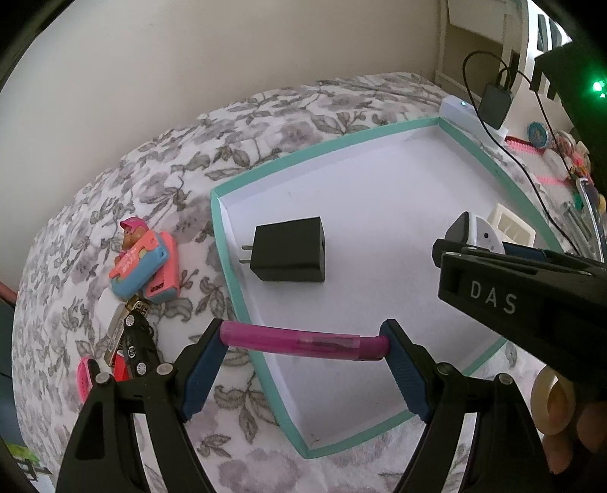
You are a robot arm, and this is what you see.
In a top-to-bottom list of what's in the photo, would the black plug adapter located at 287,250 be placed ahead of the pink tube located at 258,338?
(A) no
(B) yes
(B)
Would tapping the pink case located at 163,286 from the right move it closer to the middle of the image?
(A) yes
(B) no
(B)
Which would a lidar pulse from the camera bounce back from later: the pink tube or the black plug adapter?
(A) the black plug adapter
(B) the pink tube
(A)
